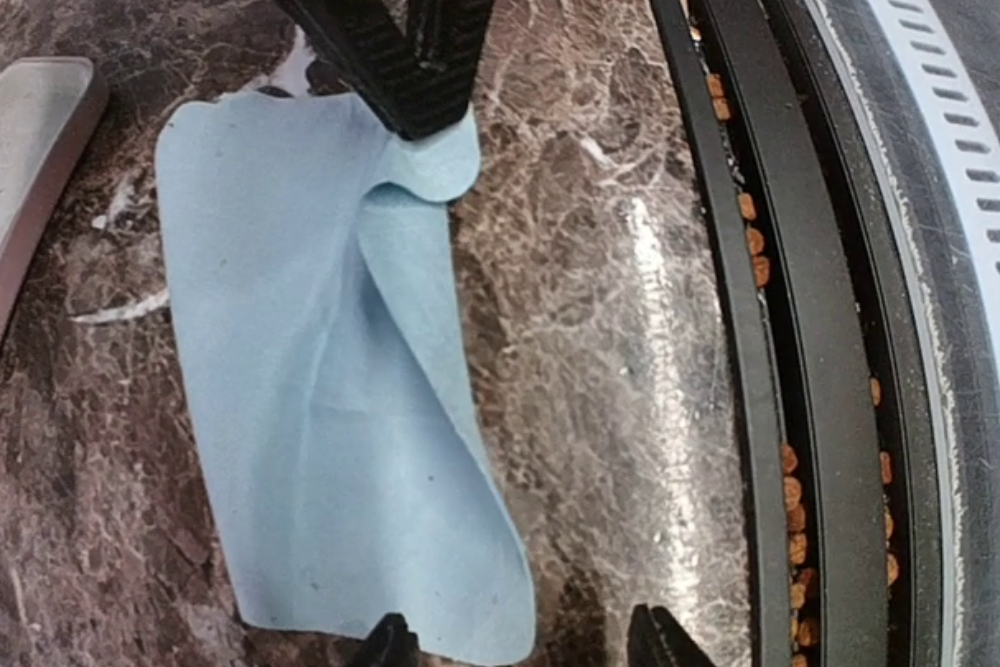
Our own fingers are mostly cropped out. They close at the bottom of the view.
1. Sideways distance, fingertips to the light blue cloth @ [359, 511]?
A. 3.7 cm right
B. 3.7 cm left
B. 3.7 cm left
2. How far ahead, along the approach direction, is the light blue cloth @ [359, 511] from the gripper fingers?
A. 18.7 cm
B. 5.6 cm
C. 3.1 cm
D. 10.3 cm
C. 3.1 cm
